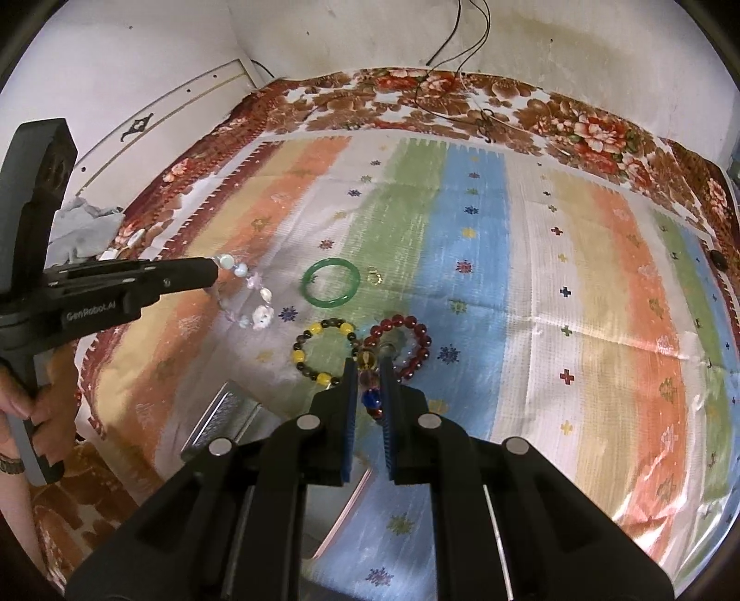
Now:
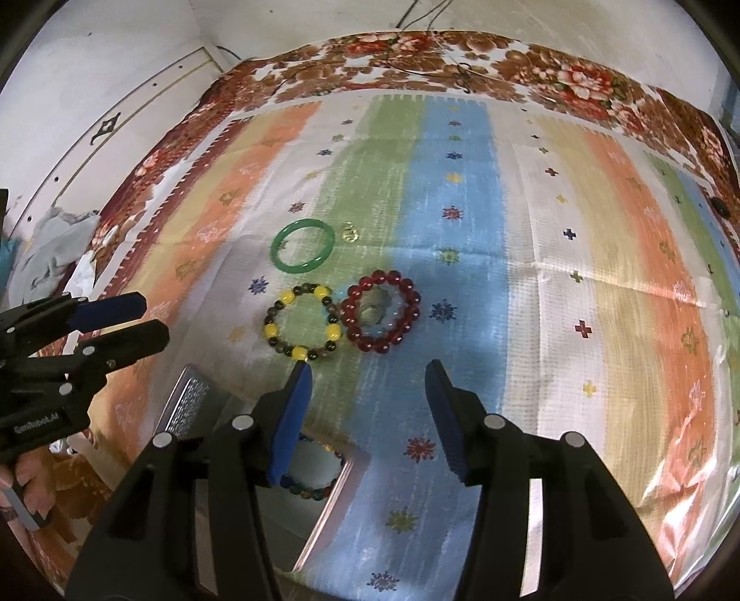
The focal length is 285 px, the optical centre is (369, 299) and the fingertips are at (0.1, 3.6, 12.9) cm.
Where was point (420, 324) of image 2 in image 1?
[429, 363]
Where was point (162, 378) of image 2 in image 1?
[189, 387]
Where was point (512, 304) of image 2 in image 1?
[507, 353]
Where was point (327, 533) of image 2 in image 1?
[337, 534]
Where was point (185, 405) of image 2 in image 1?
[219, 414]
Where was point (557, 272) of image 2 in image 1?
[549, 326]
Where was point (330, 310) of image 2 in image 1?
[354, 345]
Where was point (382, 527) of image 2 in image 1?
[383, 529]
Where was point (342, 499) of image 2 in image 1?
[354, 505]
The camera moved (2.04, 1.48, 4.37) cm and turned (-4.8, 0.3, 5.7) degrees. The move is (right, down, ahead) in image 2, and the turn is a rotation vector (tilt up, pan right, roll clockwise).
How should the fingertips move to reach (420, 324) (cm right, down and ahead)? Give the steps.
In image 1: (429, 363)
Lens distortion: too large to triangulate
Estimated depth ~ 24.2 cm
Right of the camera = (x - centre x) * depth / focal length = (420 - 369) * 24.2 / 285 = 4.3 cm
Down from the camera = (y - centre y) * depth / focal length = (324 - 299) * 24.2 / 285 = 2.1 cm
Offset = (right, down, depth) - fingertips = (4.3, 2.1, 24.2) - (0.1, 3.6, 12.9) = (4.2, -1.5, 11.3) cm
Would the fingertips close on that exact spot? no
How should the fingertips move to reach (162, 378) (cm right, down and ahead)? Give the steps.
In image 1: (189, 387)
Lens distortion: too large to triangulate
Estimated depth ~ 24.0 cm
Right of the camera ~ -22.6 cm
Down from the camera ~ 8.7 cm
Offset = (right, down, depth) - fingertips = (-22.6, 8.7, 24.0) - (0.1, 3.6, 12.9) = (-22.7, 5.1, 11.1) cm
Would the fingertips close on that exact spot? no
